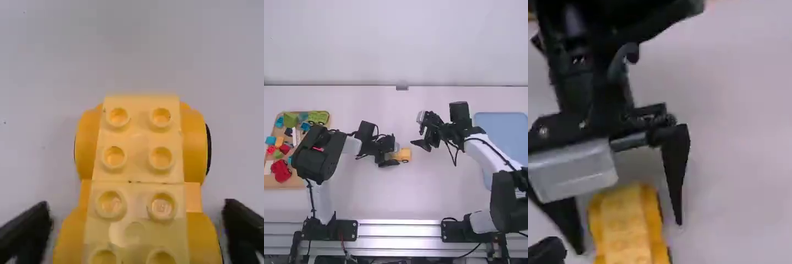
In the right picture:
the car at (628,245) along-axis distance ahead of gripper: 9.3 cm
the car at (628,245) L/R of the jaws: Left
